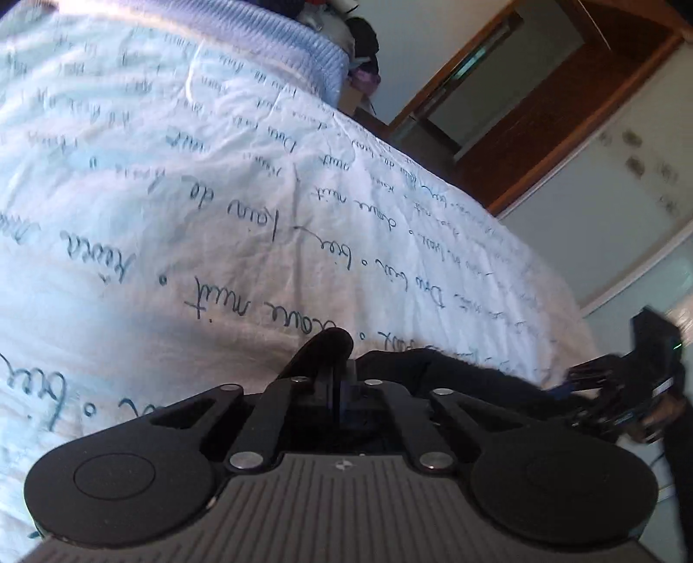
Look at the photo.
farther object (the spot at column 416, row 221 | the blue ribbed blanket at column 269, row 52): The blue ribbed blanket at column 269, row 52.
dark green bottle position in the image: No dark green bottle in this image.
